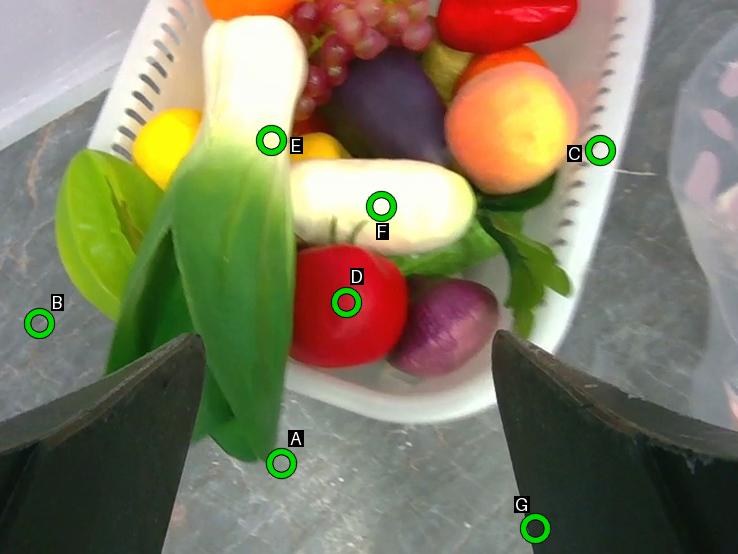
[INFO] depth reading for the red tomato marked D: 25.6 centimetres
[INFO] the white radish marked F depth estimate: 28.1 centimetres
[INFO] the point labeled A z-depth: 39.6 centimetres
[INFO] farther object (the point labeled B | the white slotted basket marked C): the point labeled B
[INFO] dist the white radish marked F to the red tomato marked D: 6.1 centimetres
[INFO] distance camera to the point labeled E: 25.0 centimetres
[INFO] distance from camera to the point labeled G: 11.6 centimetres
